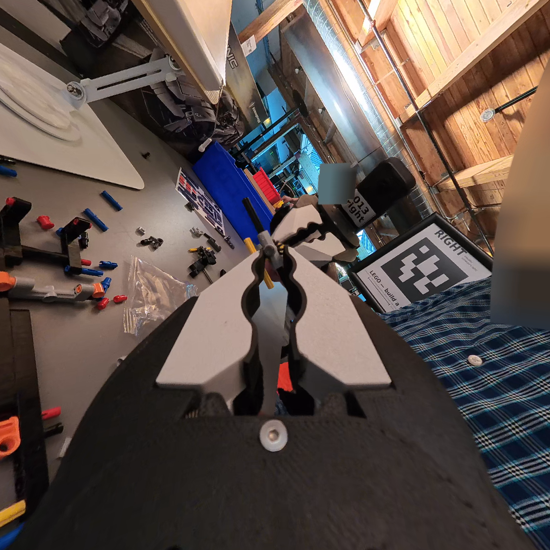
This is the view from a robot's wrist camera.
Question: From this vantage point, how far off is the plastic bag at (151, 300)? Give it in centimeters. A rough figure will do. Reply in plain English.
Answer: The plastic bag at (151, 300) lies at roughly 23 cm from the camera.

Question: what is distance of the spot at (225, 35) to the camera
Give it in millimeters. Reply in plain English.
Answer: Along the camera's viewing axis, the spot at (225, 35) is 307 mm out.

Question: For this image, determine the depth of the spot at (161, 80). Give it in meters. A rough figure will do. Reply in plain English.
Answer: From the viewpoint of this photo, the spot at (161, 80) is 0.28 m away.

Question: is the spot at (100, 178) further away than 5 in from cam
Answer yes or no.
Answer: yes

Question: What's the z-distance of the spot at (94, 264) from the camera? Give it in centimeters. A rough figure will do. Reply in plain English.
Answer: The spot at (94, 264) is at a depth of 20 cm.

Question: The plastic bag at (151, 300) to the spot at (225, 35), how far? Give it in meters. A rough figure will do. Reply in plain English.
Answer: The 3D distance between the plastic bag at (151, 300) and the spot at (225, 35) comes to 0.36 m.

